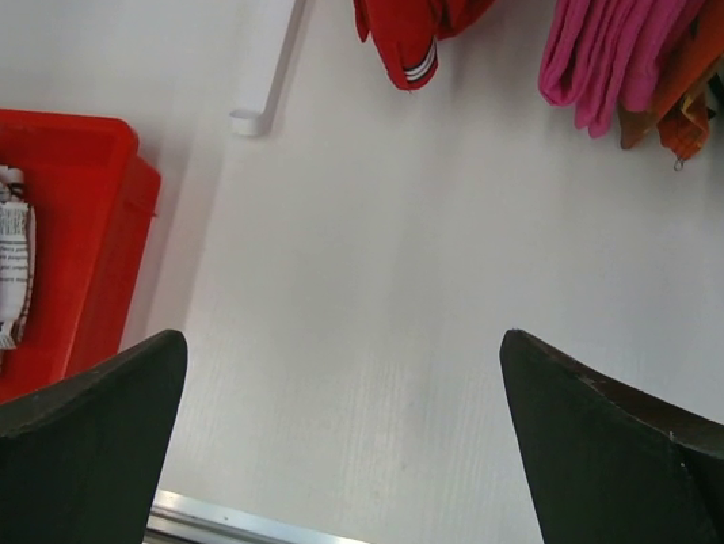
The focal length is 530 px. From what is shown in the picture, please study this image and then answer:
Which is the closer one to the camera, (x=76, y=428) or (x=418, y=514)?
(x=76, y=428)

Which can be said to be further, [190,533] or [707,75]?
[190,533]

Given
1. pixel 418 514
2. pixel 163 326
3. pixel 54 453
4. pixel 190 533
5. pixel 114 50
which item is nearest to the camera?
pixel 54 453

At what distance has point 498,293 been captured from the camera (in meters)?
0.41

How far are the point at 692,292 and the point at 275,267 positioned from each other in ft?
1.05

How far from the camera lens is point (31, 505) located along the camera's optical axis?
0.254 feet

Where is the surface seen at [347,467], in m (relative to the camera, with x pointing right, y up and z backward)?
(-0.011, -0.149, -0.405)

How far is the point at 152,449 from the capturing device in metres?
0.12

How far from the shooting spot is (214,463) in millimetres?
424

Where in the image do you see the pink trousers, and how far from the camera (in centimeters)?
(618, 33), 27.5 centimeters

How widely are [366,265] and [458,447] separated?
0.16 m

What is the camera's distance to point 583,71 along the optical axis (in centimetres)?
31.4

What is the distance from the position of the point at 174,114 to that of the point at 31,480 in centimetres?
48.0

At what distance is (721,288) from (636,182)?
9.8 cm

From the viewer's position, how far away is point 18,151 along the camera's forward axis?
1.598 ft

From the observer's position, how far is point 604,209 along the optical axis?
1.344 feet

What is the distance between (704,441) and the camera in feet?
0.25

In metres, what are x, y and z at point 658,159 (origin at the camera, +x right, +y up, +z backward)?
(0.229, 0.087, -0.410)
